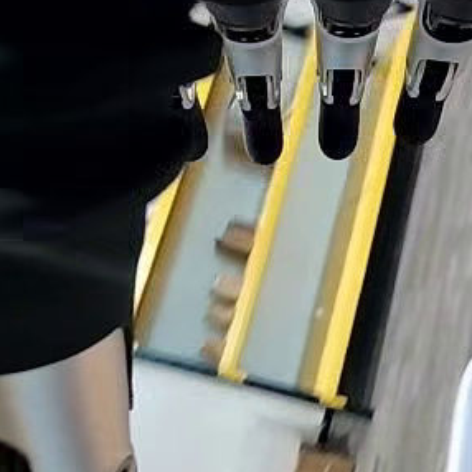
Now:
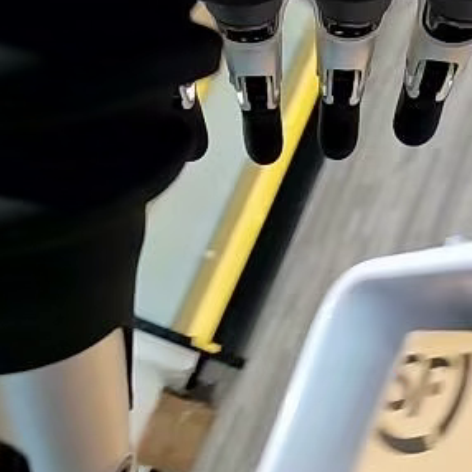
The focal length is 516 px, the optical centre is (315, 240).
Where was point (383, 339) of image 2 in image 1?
out of view
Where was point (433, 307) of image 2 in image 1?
out of view
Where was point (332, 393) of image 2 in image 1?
out of view
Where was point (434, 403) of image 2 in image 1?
out of view
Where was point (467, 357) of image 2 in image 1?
out of view
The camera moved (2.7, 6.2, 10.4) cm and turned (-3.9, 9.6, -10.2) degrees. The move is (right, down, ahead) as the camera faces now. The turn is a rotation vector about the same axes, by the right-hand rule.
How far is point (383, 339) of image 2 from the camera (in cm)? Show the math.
Same point in image 1: out of view, so can't triangulate
Estimated depth ~ 34.2 cm
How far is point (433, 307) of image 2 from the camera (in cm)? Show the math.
Same point in image 1: out of view, so can't triangulate
Estimated depth ~ 31.5 cm
